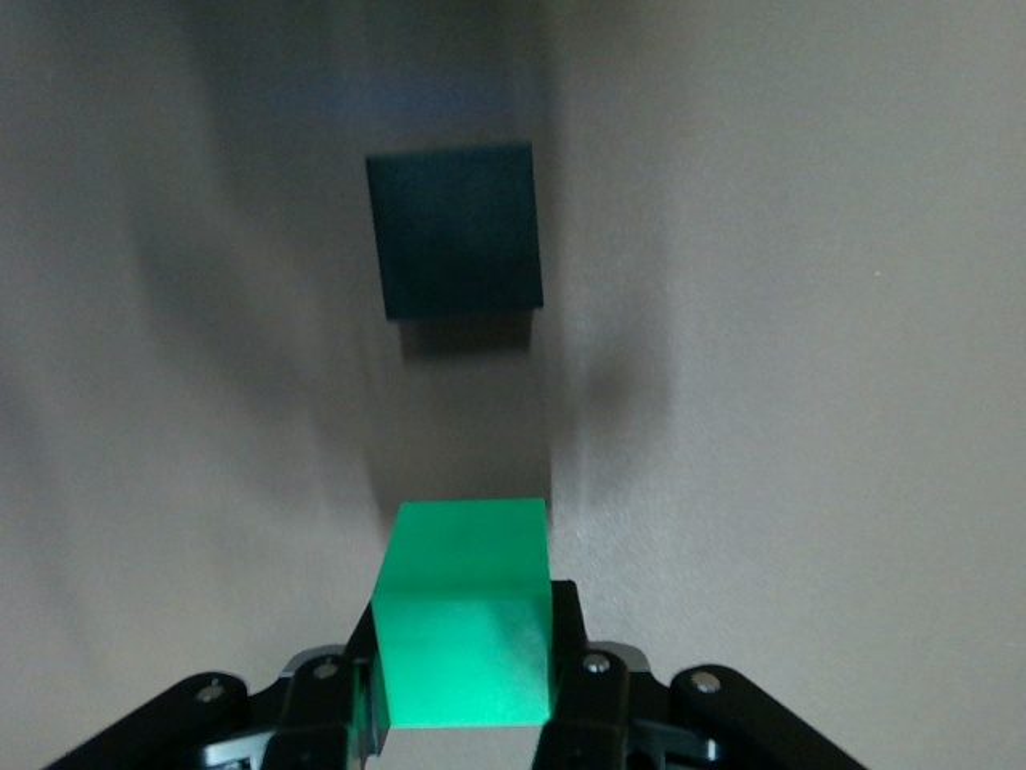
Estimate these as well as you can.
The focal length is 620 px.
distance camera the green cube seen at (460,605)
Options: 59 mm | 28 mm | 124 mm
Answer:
124 mm
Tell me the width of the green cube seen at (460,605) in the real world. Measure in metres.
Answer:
0.036 m
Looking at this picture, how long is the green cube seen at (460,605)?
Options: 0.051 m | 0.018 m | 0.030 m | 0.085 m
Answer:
0.051 m
